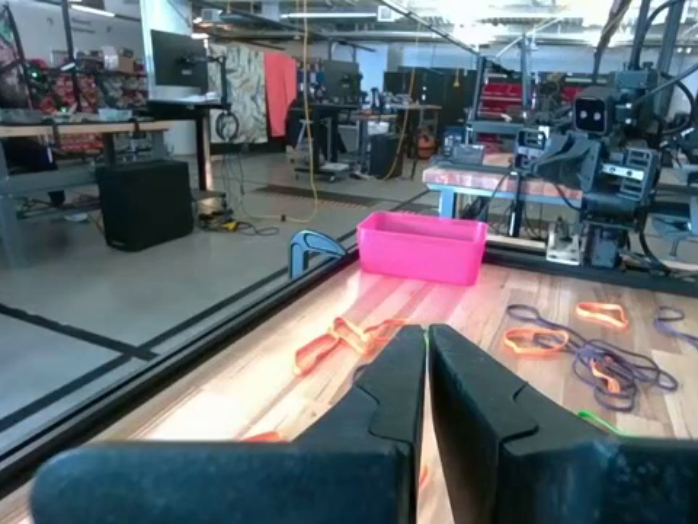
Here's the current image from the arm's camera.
range to the spot at <314, 390>	41.2 cm
the spot at <596, 290> or the spot at <434, 440> farther away	the spot at <596, 290>
depth of the spot at <210, 213>	423.4 cm
the spot at <236, 293> distance from the spot at <434, 440>	255.6 cm
range to the spot at <236, 293>	280.4 cm
the spot at <546, 366> distance from lens	45.4 cm
the spot at <663, 89> distance from lens	55.0 cm
true distance the spot at <210, 213> to the spot at <663, 89>	401.9 cm
